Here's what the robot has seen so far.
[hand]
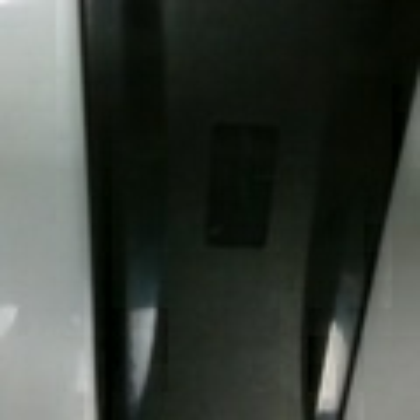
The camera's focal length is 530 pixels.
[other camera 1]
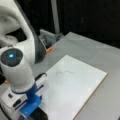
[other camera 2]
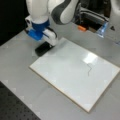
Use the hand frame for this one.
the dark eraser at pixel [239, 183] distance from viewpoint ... 8 centimeters
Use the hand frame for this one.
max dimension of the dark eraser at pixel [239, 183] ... 2 centimeters
